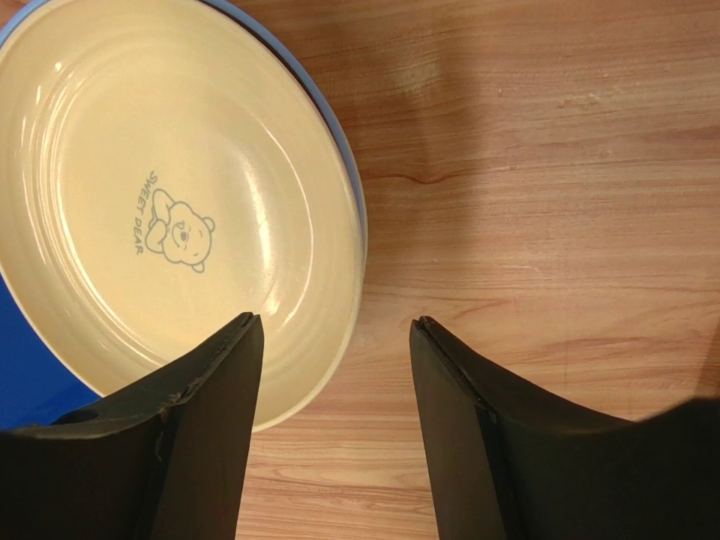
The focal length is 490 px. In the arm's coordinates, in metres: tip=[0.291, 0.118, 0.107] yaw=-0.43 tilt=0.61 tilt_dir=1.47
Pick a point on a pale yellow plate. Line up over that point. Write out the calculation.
Pale yellow plate: at (85, 135)
Where the gripper would land: (378, 245)
Error right in the picture: about -0.138 m
Error up in the picture: about 0.054 m
Picture right, in the arm's axes = (cos(yaw), sin(yaw)) = (cos(-0.43), sin(-0.43)) = (0.909, -0.417)
Picture up, in the arm's axes = (-sin(yaw), cos(yaw)) = (0.417, 0.909)
Move = error right * picture right + error up * picture up = -0.138 * (0.909, -0.417) + 0.054 * (0.417, 0.909) = (-0.103, 0.107) m
Target = tip + move = (0.291, 0.118) + (-0.103, 0.107) = (0.188, 0.225) m
Length of the move = sqrt((-0.103)^2 + 0.107^2) = 0.149 m
Lined up to begin with (within 0.02 m)? 0.149 >= 0.02, so no
